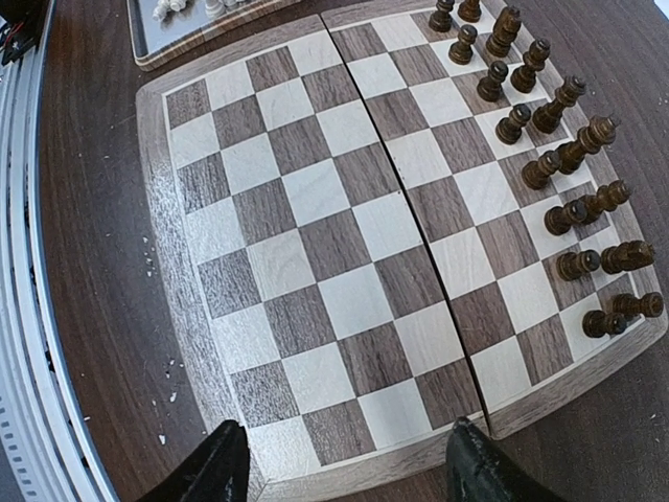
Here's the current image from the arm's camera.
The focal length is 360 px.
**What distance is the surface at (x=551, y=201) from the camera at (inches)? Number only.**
7.0

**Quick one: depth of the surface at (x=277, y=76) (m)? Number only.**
0.202

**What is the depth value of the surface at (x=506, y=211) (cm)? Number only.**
17.9

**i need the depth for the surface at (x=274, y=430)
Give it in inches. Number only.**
6.5

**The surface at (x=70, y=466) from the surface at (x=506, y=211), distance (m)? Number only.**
0.357

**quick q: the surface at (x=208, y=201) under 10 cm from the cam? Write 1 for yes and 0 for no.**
0

